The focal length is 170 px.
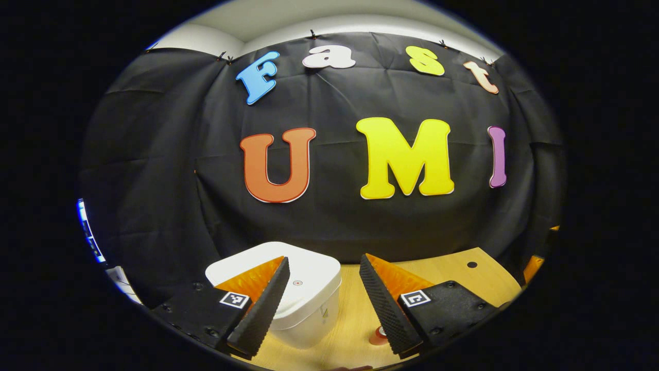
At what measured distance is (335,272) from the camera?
223 millimetres

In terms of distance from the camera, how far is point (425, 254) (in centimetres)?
53.3

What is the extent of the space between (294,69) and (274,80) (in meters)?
0.105

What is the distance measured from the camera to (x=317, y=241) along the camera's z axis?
548mm

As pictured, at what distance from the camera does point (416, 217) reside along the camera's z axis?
1.606 ft

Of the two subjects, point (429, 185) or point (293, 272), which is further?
point (429, 185)

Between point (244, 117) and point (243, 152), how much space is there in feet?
0.577

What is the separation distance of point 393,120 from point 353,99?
0.532 feet

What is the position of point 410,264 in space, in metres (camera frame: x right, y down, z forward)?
(0.326, 0.333, 0.530)

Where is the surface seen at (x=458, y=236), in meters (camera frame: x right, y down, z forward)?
(0.534, 0.216, 0.491)

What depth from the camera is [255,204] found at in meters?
0.564

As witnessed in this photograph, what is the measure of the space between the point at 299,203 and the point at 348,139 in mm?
283

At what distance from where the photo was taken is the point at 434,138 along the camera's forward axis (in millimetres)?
447

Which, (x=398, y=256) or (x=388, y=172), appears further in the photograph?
(x=398, y=256)

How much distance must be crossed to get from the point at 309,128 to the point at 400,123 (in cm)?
30.9

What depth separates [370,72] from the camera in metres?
0.474

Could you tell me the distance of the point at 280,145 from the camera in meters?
0.537

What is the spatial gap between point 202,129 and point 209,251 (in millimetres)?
667

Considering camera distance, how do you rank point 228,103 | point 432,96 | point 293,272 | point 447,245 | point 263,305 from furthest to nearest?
point 228,103, point 447,245, point 432,96, point 293,272, point 263,305

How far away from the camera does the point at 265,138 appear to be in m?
0.543

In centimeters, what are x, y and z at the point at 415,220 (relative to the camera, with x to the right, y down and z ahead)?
(29.4, 11.7, 49.2)

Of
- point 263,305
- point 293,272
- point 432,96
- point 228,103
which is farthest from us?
point 228,103

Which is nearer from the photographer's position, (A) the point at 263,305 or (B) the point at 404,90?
(A) the point at 263,305
